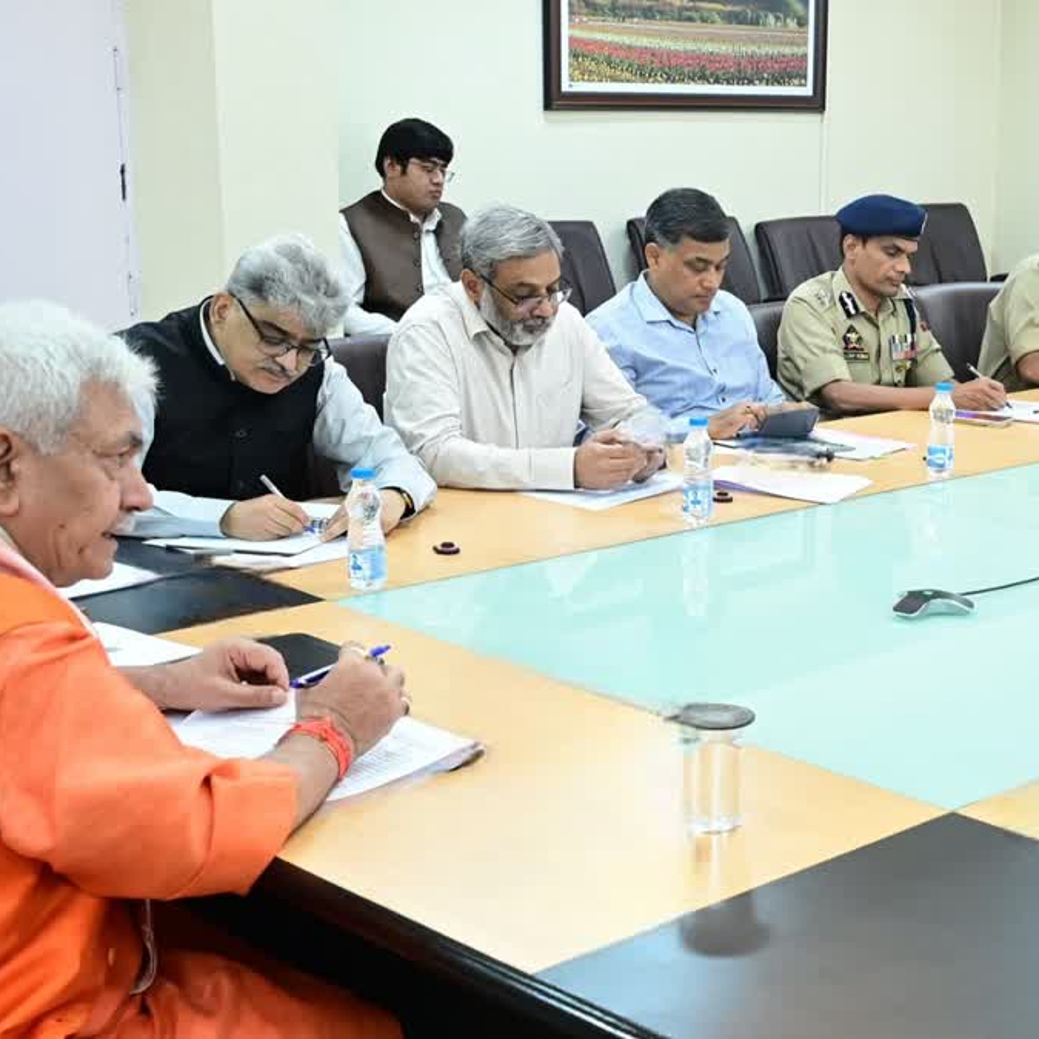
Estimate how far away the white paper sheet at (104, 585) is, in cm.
255.1
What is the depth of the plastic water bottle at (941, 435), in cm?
359.6
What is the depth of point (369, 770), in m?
1.845
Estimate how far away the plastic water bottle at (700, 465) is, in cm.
306.2
